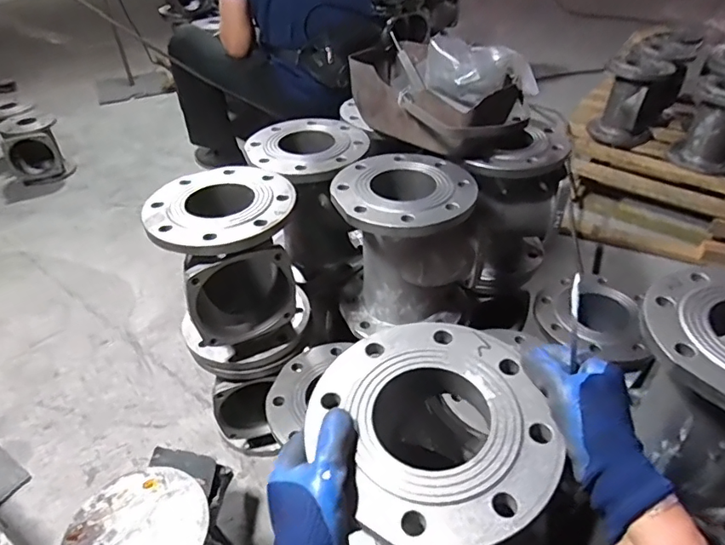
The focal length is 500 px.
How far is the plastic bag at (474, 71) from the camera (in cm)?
81.4
